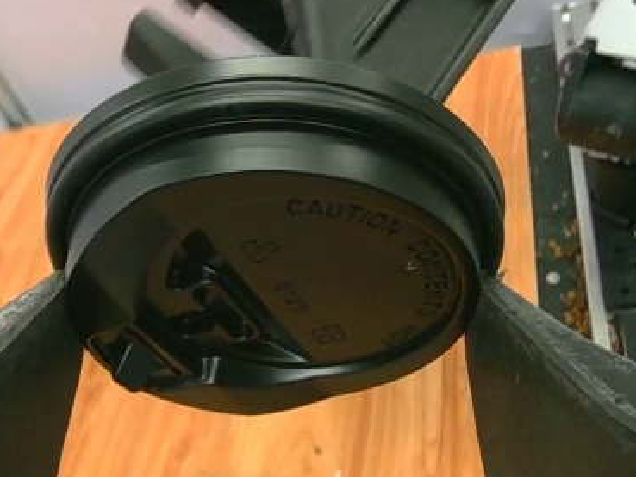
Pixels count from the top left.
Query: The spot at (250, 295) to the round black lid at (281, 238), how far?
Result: 0.6in
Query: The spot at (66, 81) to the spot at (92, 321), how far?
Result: 37.0in
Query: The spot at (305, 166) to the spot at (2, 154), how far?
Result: 37.2in
